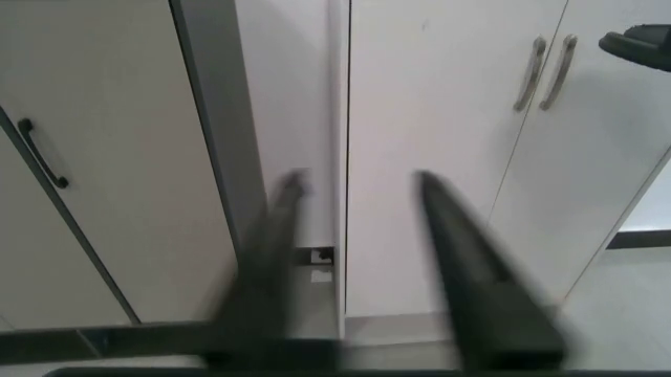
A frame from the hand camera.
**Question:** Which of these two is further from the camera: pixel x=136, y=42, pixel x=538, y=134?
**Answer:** pixel x=538, y=134

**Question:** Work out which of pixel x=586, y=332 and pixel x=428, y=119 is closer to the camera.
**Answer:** pixel x=428, y=119

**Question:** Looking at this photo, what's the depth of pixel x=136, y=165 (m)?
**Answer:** ~0.466 m

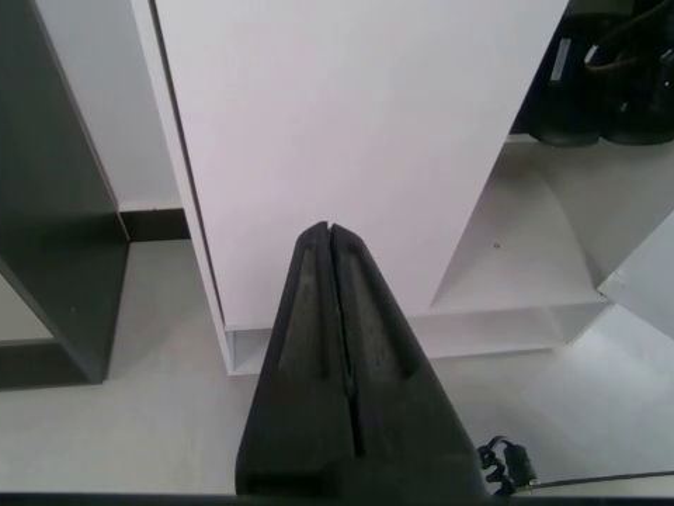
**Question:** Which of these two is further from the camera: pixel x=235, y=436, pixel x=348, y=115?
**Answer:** pixel x=235, y=436

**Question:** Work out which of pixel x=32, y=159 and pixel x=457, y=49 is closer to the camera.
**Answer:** pixel x=457, y=49

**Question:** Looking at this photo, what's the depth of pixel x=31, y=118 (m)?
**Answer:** ~0.428 m

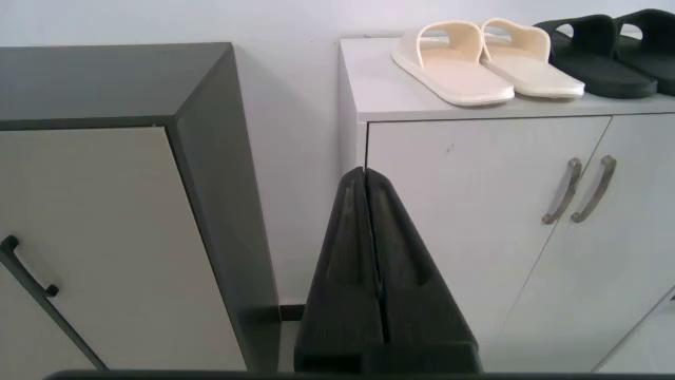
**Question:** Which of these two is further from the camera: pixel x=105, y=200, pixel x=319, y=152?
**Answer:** pixel x=319, y=152

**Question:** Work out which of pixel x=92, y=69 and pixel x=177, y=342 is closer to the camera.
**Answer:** pixel x=92, y=69

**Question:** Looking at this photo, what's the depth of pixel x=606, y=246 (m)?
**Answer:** ~0.489 m

